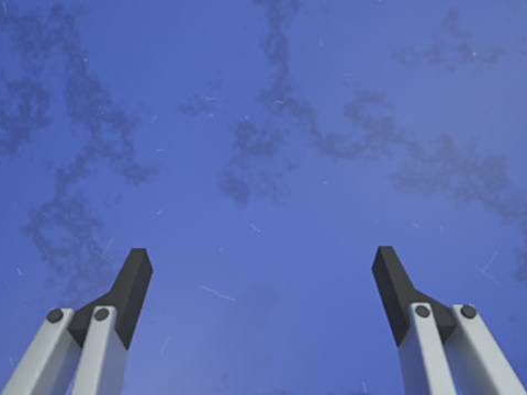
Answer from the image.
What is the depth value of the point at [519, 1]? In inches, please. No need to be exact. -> The z-distance from the camera to the point at [519, 1] is 7 in.
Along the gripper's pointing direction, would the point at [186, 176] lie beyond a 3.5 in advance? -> No
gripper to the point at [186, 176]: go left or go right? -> From the hand's current position, the point at [186, 176] is to the left.
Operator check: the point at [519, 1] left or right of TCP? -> To center on the point at [519, 1], the arm must translate right.
